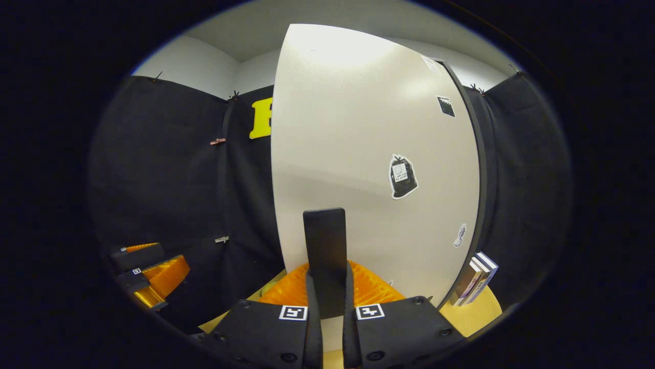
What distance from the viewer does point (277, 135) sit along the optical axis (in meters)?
0.141

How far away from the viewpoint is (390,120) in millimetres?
146

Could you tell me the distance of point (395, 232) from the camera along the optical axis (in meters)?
0.145

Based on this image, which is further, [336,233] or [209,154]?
[209,154]

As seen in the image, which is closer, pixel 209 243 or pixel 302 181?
pixel 302 181

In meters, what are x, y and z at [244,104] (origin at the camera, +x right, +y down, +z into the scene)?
(-0.529, -0.597, 0.800)

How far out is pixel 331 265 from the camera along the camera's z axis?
0.402 ft

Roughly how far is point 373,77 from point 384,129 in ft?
0.279

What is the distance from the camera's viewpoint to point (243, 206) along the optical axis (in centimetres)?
82.0

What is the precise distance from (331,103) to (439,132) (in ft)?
0.423

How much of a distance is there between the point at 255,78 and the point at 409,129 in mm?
1250

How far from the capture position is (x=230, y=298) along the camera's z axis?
759 mm

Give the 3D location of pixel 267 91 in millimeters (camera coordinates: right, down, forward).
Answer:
(-377, -675, 791)

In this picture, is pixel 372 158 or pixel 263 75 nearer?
pixel 372 158

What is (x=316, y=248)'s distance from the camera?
0.403 feet

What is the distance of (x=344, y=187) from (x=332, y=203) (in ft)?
0.064

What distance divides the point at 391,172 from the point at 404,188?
0.072ft

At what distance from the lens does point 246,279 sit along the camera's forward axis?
839 millimetres

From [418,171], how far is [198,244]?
1.041 m

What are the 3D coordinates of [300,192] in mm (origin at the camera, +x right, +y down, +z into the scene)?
(-25, 4, 142)

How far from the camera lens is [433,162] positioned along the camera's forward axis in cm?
14.9
